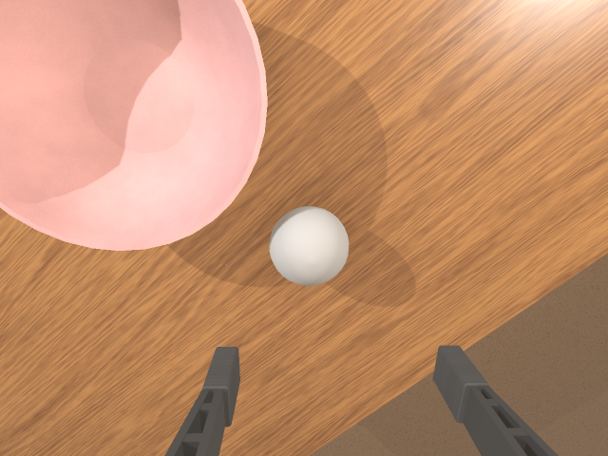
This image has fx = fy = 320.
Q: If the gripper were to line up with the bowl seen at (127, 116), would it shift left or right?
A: Left
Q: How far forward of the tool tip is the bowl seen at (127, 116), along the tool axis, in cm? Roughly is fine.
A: 14 cm
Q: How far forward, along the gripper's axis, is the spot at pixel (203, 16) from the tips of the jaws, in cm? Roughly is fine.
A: 12 cm
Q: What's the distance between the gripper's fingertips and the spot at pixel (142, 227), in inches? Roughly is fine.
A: 6 in
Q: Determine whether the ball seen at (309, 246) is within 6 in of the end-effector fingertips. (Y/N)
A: Y
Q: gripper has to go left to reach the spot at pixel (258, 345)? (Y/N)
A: Y
